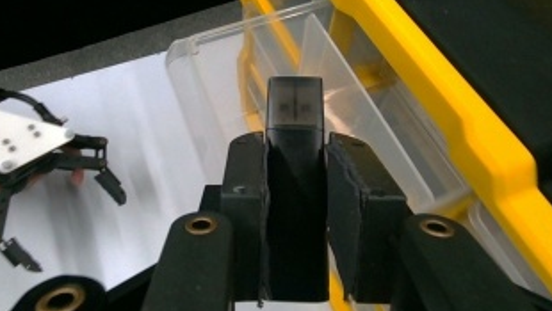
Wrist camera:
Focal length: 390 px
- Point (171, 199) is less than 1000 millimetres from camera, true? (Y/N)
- Y
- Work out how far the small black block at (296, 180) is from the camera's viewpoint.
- About 88 millimetres from the camera.
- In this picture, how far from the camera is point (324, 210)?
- It's roughly 88 millimetres from the lens.
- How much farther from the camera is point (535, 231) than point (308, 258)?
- Looks like 42 millimetres.
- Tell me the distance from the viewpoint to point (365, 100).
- Roughly 172 millimetres from the viewpoint.
